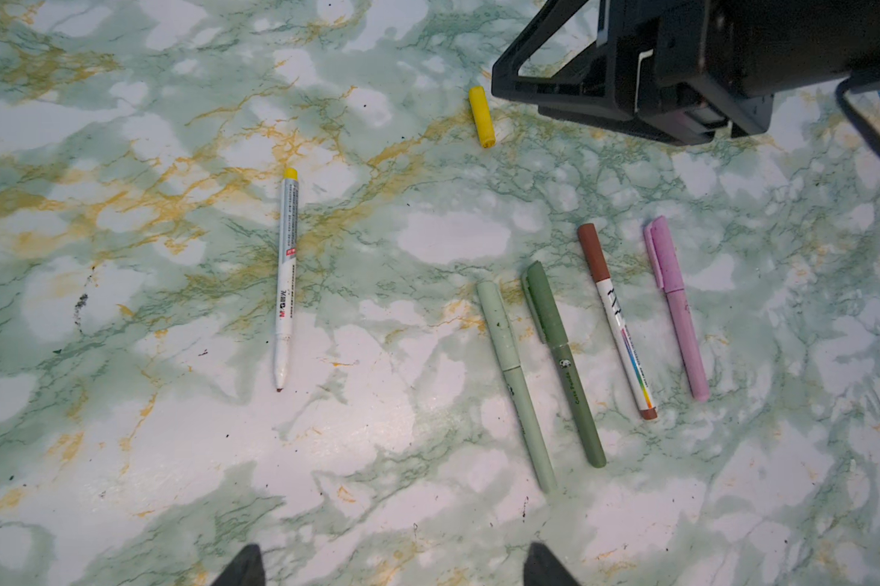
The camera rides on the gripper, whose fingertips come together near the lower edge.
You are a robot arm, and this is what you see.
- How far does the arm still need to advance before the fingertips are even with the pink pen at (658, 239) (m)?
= 0.254
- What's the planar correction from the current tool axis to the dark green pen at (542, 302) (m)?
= right 0.107; down 0.021
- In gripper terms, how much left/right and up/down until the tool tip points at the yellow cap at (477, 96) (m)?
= right 0.066; up 0.099
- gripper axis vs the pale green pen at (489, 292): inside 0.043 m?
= no
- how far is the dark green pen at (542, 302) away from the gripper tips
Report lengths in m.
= 0.225
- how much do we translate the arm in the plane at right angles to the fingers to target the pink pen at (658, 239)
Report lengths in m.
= right 0.214; up 0.005
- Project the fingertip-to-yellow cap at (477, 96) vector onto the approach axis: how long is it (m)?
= 0.278
